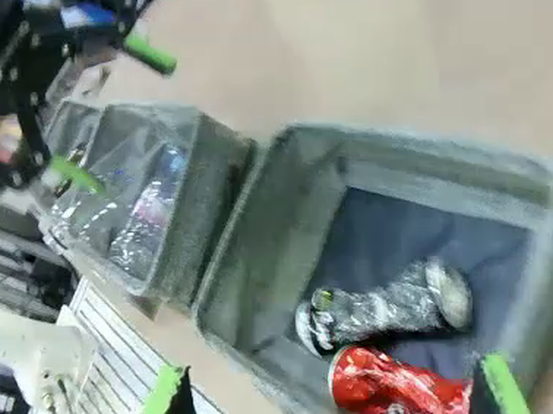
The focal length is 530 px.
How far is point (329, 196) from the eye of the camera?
0.523 meters

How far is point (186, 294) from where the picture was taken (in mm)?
596

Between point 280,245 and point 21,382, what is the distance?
2.587 feet

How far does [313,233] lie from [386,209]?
0.083 meters

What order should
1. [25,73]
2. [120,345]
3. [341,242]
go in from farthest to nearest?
[120,345] > [341,242] > [25,73]

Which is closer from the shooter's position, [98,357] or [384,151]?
[384,151]

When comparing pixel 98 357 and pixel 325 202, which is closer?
pixel 325 202

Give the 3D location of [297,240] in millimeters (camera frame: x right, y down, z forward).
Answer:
(21, 34, 528)

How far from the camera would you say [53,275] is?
8.397ft

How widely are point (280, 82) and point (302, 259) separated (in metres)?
0.270

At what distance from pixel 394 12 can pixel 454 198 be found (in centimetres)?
27.3

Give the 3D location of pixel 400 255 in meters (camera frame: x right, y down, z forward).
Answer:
(0.106, 0.042, 0.445)

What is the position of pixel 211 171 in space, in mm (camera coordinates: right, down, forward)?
(-71, -38, 575)

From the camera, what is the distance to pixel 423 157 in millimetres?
405

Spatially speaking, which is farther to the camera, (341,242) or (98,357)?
(98,357)

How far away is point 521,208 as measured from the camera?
1.225 feet

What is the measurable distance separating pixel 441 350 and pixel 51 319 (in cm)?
248.9

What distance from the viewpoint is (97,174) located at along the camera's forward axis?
77.2 centimetres

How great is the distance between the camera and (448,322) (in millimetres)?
370

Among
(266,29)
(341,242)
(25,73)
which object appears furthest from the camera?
(266,29)

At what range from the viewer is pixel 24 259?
2.508m

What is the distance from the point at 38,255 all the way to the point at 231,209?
213.6 centimetres

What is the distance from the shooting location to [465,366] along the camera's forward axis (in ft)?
1.201
